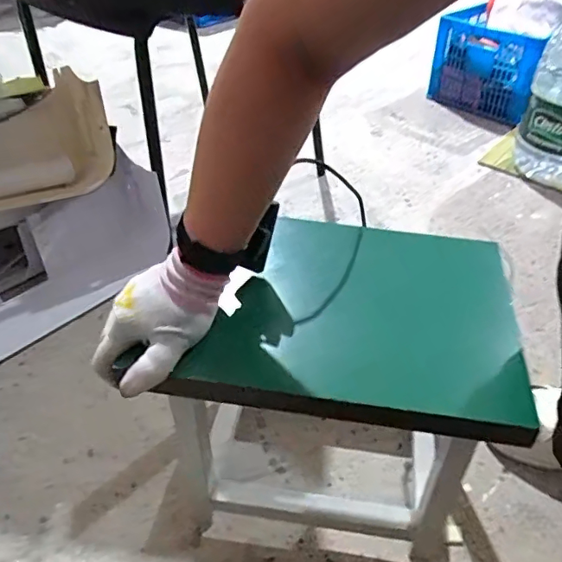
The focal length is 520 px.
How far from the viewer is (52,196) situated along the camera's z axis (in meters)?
0.94

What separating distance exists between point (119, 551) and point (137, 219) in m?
0.55

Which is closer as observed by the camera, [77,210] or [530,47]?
[77,210]

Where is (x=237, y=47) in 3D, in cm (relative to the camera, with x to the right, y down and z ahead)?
(-2.8, -15.1, 33.0)

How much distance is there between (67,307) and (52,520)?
14.05 inches

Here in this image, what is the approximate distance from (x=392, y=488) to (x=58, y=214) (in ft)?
2.26

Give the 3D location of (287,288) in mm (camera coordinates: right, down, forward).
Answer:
(7, 6, 504)

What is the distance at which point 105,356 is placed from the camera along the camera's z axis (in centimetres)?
44.5

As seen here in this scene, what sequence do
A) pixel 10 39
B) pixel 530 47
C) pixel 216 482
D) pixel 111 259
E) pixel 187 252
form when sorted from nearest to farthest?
pixel 187 252 → pixel 216 482 → pixel 111 259 → pixel 530 47 → pixel 10 39

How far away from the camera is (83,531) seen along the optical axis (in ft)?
2.12

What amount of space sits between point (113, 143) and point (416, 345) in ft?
2.12

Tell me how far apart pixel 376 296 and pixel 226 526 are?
13.24 inches

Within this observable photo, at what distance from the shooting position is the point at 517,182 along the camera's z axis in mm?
1295

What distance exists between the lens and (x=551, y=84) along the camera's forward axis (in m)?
1.27

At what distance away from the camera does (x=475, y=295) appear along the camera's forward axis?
0.56 meters

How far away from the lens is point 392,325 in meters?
0.52

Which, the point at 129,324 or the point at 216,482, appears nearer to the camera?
the point at 129,324

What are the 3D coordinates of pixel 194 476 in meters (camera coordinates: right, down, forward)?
(-0.108, 0.247, 0.694)

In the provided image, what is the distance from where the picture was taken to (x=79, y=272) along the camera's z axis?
1.00 m

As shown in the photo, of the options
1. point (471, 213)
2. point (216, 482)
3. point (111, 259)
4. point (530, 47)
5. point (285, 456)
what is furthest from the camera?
point (530, 47)

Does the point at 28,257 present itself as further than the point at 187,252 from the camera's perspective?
Yes

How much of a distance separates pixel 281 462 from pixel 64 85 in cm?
69.0

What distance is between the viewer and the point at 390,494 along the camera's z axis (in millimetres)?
681
